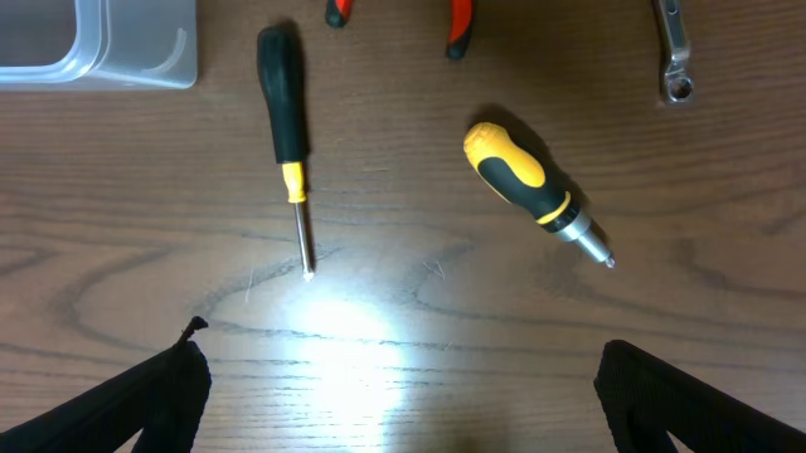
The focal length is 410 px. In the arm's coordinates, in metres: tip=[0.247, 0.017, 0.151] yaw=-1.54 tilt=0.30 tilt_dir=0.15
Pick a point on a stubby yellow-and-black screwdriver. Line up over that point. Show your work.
Stubby yellow-and-black screwdriver: pixel (524, 181)
Spot straight below the gripper: (409, 246)
Error right in the picture ≈ 0.061 m
Error up in the picture ≈ 0.042 m
Picture right, in the arm's axes = (cos(yaw), sin(yaw)) = (cos(-1.54), sin(-1.54)) = (0.031, -1.000)
Picture up, in the arm's axes = (-sin(yaw), cos(yaw)) = (1.000, 0.031)
Move = error right × picture right + error up × picture up = 0.061 × (0.031, -1.000) + 0.042 × (1.000, 0.031) = (0.044, -0.060) m
Goal = tip + move = (0.247, 0.017) + (0.044, -0.060) = (0.291, -0.043) m
Length of the move = √(0.044² + (-0.060)²) = 0.074 m
Lined up to begin with (within 0.02 m)? 0.074 ≥ 0.02, so no
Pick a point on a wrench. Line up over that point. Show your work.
Wrench: pixel (675, 81)
Spot straight below the gripper: (409, 246)
Error right in the picture ≈ 0.149 m
Error up in the picture ≈ 0.099 m
Picture right, in the arm's axes = (cos(yaw), sin(yaw)) = (cos(-1.54), sin(-1.54)) = (0.031, -1.000)
Picture up, in the arm's axes = (-sin(yaw), cos(yaw)) = (1.000, 0.031)
Move = error right × picture right + error up × picture up = 0.149 × (0.031, -1.000) + 0.099 × (1.000, 0.031) = (0.104, -0.146) m
Goal = tip + move = (0.247, 0.017) + (0.104, -0.146) = (0.351, -0.129) m
Length of the move = √(0.104² + (-0.146)²) = 0.179 m
Lined up to begin with (within 0.02 m)? 0.179 ≥ 0.02, so no
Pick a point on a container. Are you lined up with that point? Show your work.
Container: pixel (79, 44)
Spot straight below the gripper: (409, 246)
Error right in the picture ≈ -0.123 m
Error up in the picture ≈ 0.093 m
Picture right, in the arm's axes = (cos(yaw), sin(yaw)) = (cos(-1.54), sin(-1.54)) = (0.031, -1.000)
Picture up, in the arm's axes = (-sin(yaw), cos(yaw)) = (1.000, 0.031)
Move = error right × picture right + error up × picture up = -0.123 × (0.031, -1.000) + 0.093 × (1.000, 0.031) = (0.089, 0.126) m
Goal = tip + move = (0.247, 0.017) + (0.089, 0.126) = (0.336, 0.143) m
Length of the move = √(0.089² + 0.126²) = 0.154 m
Lined up (within 0.02 m)? 0.154 ≥ 0.02, so no
